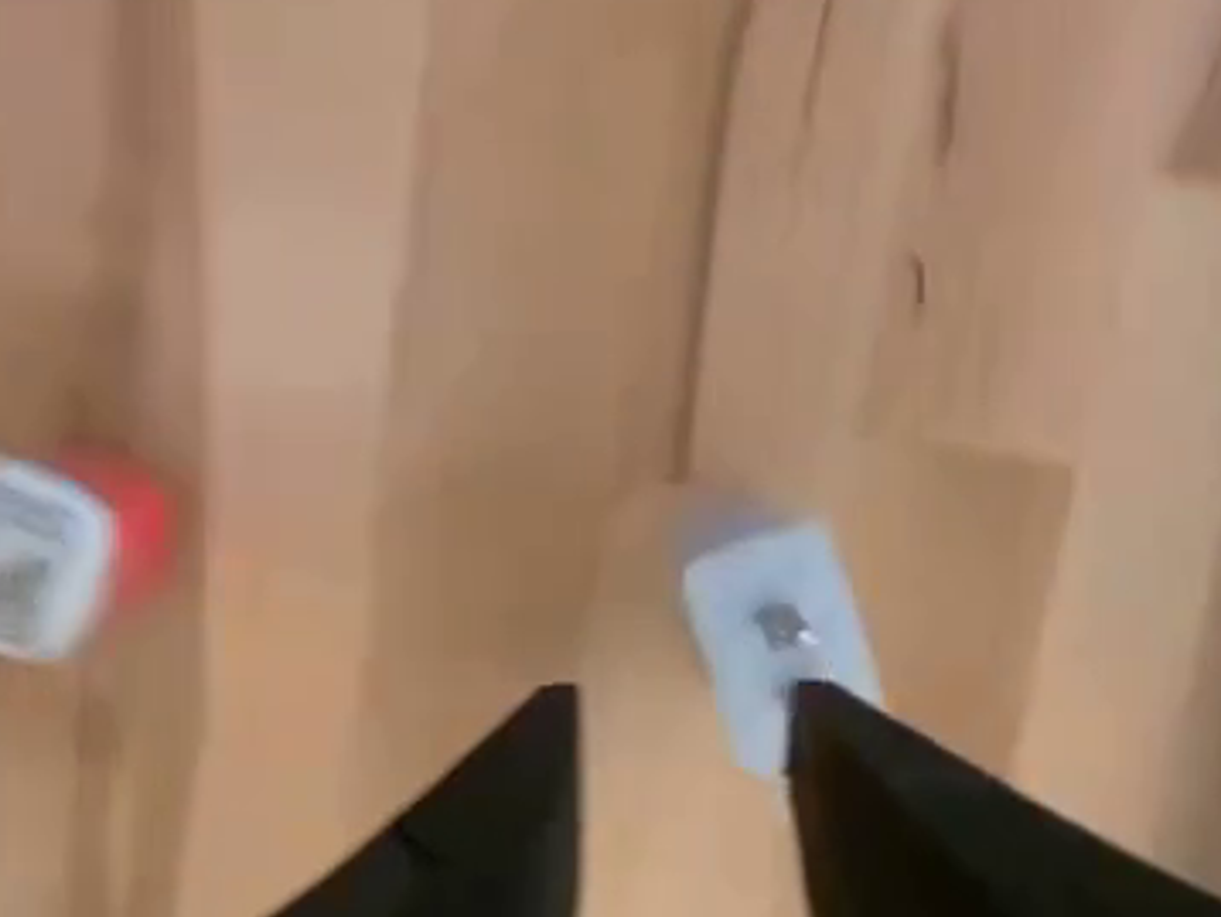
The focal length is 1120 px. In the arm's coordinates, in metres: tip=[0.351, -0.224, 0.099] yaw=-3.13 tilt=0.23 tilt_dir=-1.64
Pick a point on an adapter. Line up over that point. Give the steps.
Adapter: at (758, 625)
Spot straight below the gripper: (648, 572)
Gap right in the picture ≈ 0.014 m
Gap up in the picture ≈ -0.001 m
Picture right, in the arm's axes = (cos(yaw), sin(yaw)) = (cos(-3.13), sin(-3.13)) = (-1.000, -0.012)
Picture up, in the arm's axes = (-sin(yaw), cos(yaw)) = (0.012, -1.000)
Move = gap right × picture right + gap up × picture up = 0.014 × (-1.000, -0.012) + (-0.001) × (0.012, -1.000) = (-0.014, 0.001) m
New position = tip + move = (0.351, -0.224) + (-0.014, 0.001) = (0.337, -0.223) m
Length of the move = √((-0.014)² + 0.001²) = 0.014 m
Lined up before moving (within 0.02 m)? 0.014 < 0.02, so yes
